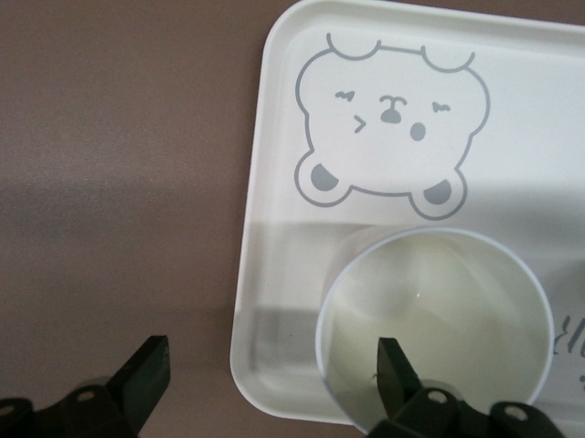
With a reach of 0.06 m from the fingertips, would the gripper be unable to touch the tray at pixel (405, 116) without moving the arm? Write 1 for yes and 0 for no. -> 1
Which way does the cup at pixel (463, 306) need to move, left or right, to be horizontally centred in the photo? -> left
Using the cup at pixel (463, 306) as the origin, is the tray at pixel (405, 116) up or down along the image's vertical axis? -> up
